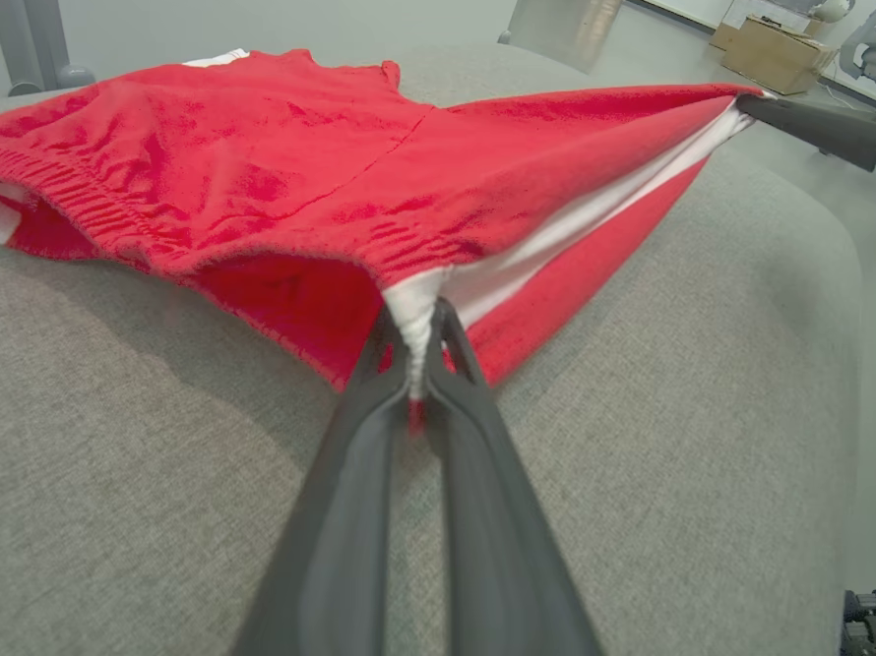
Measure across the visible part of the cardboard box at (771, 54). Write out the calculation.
Real size ≈ 52.5 cm
Endpoints: (735, 38), (818, 76)
Size in pixels = √((818 - 735)² + (76 - 38)²) = 91 px
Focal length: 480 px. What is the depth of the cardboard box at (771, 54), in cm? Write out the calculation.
Distance = focal length · real size / size in pixels = 480 · 52.5 / 91 = 276.9 cm
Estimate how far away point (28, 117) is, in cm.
18.2
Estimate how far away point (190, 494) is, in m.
0.13
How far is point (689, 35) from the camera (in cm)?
346.5
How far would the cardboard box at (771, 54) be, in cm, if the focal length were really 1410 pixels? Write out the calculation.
Distance = focal length · real size / size in pixels = 1410 · 52.5 / 91 = 813.5 cm
